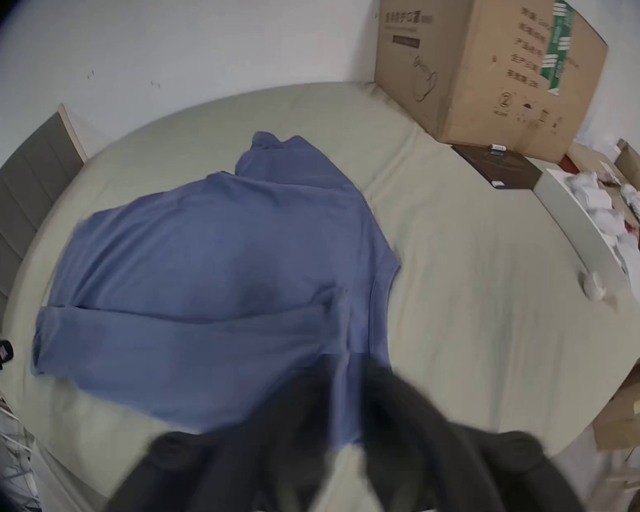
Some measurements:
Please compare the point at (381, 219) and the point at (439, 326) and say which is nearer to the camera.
The point at (439, 326).
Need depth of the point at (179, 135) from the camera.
0.559m.
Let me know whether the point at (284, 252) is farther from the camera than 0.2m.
Yes.
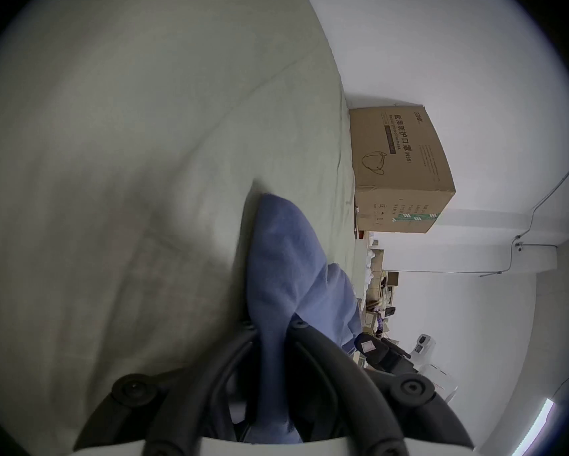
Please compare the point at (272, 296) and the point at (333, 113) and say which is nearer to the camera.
The point at (272, 296).
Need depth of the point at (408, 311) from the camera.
2.397m.
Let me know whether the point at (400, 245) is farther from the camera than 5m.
No.
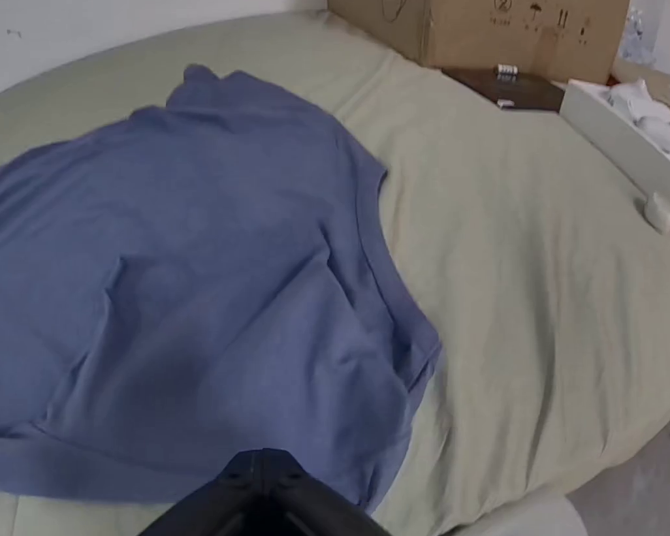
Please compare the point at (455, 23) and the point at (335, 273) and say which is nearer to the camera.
The point at (335, 273).
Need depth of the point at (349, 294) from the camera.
0.251m.
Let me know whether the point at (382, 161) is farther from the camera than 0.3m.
Yes.
